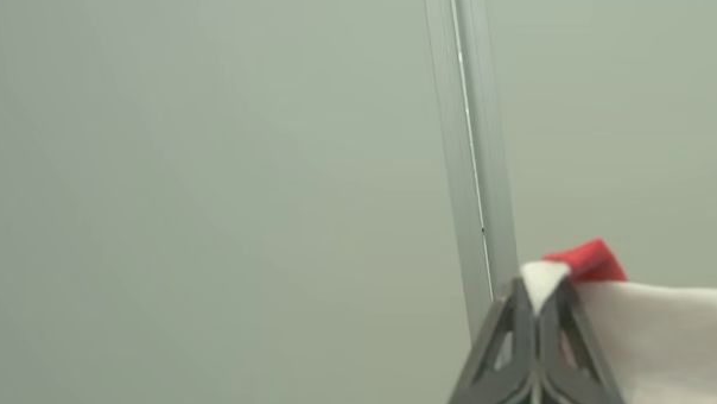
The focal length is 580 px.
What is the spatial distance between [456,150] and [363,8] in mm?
191

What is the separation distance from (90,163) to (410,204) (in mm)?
325

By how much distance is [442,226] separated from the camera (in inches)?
26.84

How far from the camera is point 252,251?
0.672m

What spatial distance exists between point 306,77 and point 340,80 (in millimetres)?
36

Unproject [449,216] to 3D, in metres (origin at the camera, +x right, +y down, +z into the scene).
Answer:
(0.106, 0.016, 0.683)

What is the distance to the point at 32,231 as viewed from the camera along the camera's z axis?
67.0cm

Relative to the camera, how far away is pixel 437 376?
65.6 centimetres

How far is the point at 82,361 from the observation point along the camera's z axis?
654 millimetres

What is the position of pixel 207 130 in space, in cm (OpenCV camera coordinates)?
(-15.3, -7.4, 68.8)

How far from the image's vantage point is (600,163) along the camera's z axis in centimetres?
70.3

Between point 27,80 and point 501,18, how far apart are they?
0.510 m

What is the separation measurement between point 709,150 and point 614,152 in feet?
0.465

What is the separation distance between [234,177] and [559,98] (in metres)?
0.394

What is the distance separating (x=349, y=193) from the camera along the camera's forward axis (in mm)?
683

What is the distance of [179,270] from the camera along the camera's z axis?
667 mm

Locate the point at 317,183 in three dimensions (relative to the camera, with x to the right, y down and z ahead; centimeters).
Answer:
(-4.1, -1.9, 68.4)

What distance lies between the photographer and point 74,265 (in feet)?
2.185
